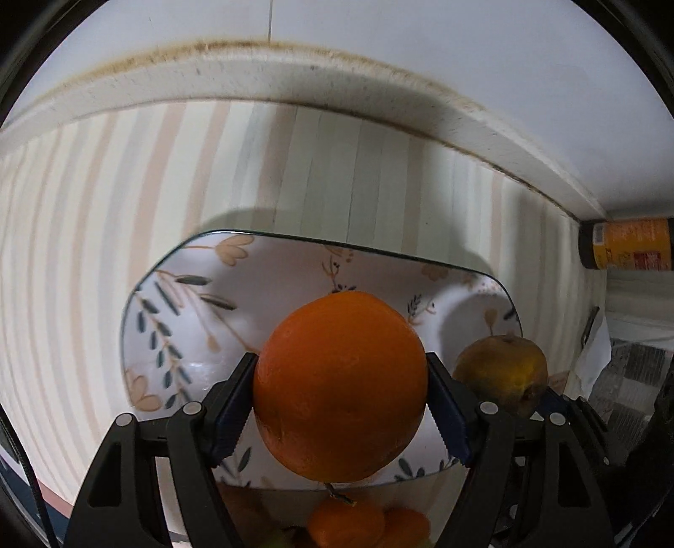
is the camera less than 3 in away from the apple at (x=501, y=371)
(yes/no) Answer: No.
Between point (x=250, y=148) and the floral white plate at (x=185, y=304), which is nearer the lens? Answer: The floral white plate at (x=185, y=304).
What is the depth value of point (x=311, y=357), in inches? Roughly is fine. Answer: Around 3 in.
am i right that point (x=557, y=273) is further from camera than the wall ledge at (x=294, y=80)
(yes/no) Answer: Yes.
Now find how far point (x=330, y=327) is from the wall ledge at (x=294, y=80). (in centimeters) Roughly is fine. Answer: Around 15 cm.
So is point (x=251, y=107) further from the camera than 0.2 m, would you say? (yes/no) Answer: No.
